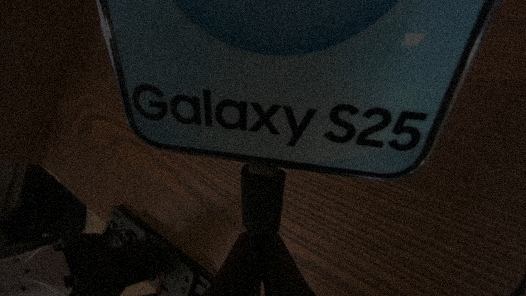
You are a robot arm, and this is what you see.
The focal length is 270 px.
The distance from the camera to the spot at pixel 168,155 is 47.9cm.
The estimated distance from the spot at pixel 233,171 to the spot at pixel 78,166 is 45.9cm.
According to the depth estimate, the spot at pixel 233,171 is 40.1cm from the camera.
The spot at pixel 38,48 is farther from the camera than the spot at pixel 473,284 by 40.5cm.
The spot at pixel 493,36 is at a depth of 26.3cm.
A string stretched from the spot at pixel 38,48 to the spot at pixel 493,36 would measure 88.2cm.
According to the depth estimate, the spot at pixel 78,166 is 63.4cm from the camera.
